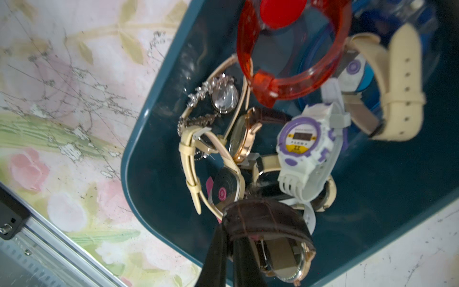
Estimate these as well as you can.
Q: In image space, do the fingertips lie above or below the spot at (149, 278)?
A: Above.
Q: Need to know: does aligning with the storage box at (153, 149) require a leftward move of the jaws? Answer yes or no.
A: Yes.
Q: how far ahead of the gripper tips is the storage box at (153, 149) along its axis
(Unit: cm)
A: 4.8 cm.
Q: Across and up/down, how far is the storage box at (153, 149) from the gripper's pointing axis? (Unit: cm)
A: Left: 5.9 cm, up: 2.5 cm.
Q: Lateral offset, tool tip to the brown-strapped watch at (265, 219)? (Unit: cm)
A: Right: 2.0 cm.
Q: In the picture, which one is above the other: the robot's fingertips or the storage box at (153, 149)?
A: The storage box at (153, 149).
